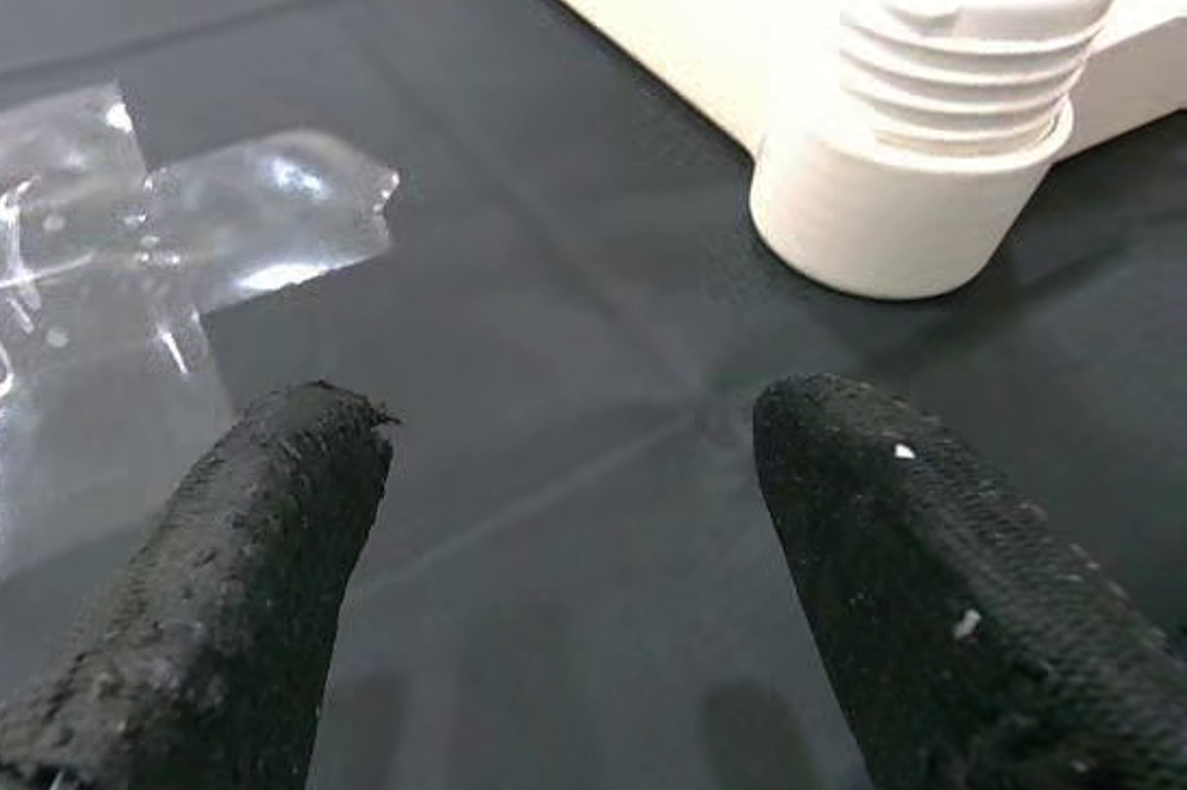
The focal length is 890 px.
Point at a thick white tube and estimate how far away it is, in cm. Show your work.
Position in the image: (919, 126)
Edges: (842, 0), (1077, 79)
Apparent size = sqrt((1077 - 842)**2 + (79 - 0)**2) = 248 px
True size ~ 4.4 cm
Depth = focal length * true size / apparent size = 890 * 4.4 / 248 = 15.8 cm
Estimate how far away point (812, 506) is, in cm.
8.8
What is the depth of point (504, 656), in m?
0.147
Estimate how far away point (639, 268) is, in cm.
20.6
